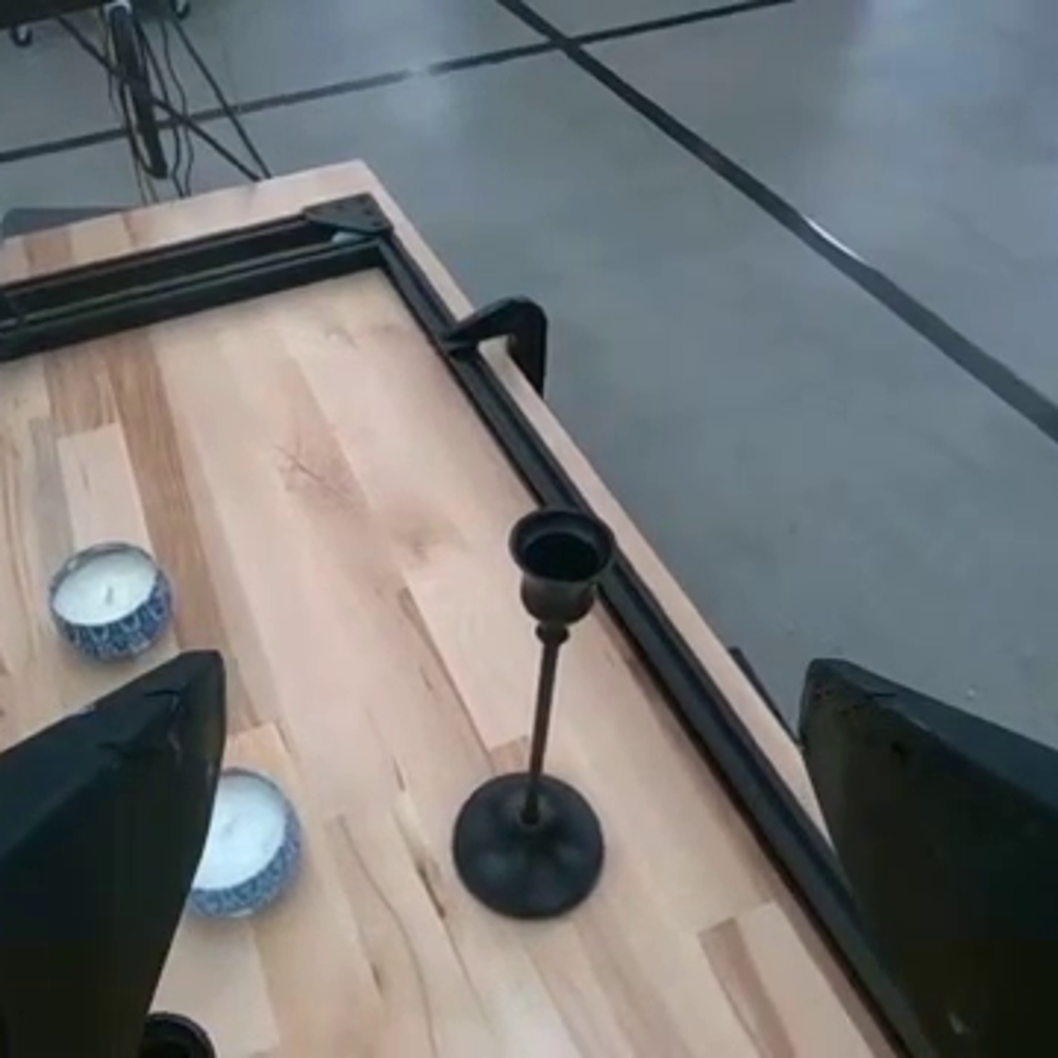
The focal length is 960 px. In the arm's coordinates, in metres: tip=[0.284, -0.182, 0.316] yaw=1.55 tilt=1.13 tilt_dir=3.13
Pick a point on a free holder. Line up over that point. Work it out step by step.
Free holder: at (527, 833)
Spot straight below the gripper: below the picture
Gap right in the picture ≈ 0.025 m
Gap up in the picture ≈ 0.134 m
Picture right, in the arm's axes = (cos(yaw), sin(yaw)) = (cos(1.55), sin(1.55)) = (0.021, 1.000)
Picture up, in the arm's axes = (-sin(yaw), cos(yaw)) = (-1.000, 0.021)
Move = gap right × picture right + gap up × picture up = 0.025 × (0.021, 1.000) + 0.134 × (-1.000, 0.021) = (-0.133, 0.028) m
Target = tip + move = (0.284, -0.182) + (-0.133, 0.028) = (0.151, -0.154) m
Length of the move = √((-0.133)² + 0.028²) = 0.136 m
Lined up already (within 0.02 m)? 0.136 ≥ 0.02, so no
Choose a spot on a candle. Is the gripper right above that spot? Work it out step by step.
Candle: at (254, 839)
Spot straight below the gripper: below the picture
Gap right in the picture ≈ -0.094 m
Gap up in the picture ≈ 0.127 m
Picture right, in the arm's axes = (cos(yaw), sin(yaw)) = (cos(1.55), sin(1.55)) = (0.021, 1.000)
Picture up, in the arm's axes = (-sin(yaw), cos(yaw)) = (-1.000, 0.021)
Move = gap right × picture right + gap up × picture up = -0.094 × (0.021, 1.000) + 0.127 × (-1.000, 0.021) = (-0.129, -0.091) m
Target = tip + move = (0.284, -0.182) + (-0.129, -0.091) = (0.155, -0.273) m
Length of the move = √((-0.129)² + (-0.091)²) = 0.158 m
Lined up (within 0.02 m)? 0.158 ≥ 0.02, so no
